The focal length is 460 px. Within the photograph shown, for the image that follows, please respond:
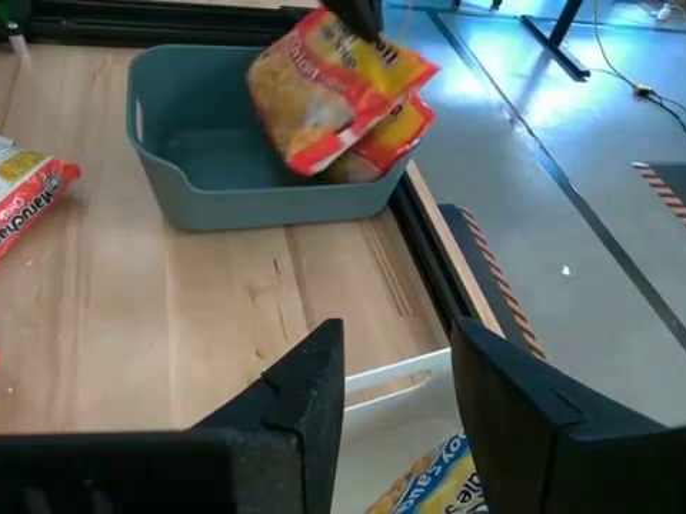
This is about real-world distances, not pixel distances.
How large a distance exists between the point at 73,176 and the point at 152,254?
8.7cm

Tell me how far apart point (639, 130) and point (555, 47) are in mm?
818

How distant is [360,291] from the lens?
34.1 centimetres

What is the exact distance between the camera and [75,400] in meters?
0.26

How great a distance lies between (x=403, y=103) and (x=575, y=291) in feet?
4.76

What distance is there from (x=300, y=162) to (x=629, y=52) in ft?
11.76

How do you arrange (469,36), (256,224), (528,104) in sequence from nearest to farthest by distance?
(256,224) → (528,104) → (469,36)

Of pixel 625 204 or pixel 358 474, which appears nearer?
pixel 358 474

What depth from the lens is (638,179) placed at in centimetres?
205.3

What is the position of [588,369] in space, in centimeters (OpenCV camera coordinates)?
(73.4, 33.6, 135.3)

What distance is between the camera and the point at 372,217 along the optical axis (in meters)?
0.39

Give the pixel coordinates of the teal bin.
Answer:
(203,192)

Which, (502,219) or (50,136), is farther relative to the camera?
(502,219)

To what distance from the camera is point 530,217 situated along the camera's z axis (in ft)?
5.77

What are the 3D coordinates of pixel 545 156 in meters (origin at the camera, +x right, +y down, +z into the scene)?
(0.915, -0.455, 2.054)

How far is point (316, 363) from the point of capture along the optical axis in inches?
3.12

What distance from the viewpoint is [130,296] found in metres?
0.31

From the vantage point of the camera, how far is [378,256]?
36.7 centimetres
